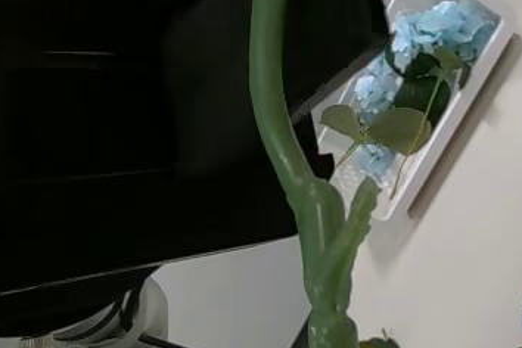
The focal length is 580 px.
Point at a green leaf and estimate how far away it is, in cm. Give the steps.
Location: (406, 130)
Edges: (391, 150), (407, 108)
Size in the image = sqrt((407 - 391)^2 + (150 - 108)^2) = 45 px
Physical size: about 7.4 cm
Distance from the camera = focal length * physical size / size in the image = 580 * 7.4 / 45 = 95.4 cm
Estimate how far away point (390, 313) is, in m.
0.810
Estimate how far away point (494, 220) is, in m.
0.673
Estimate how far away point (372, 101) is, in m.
0.945
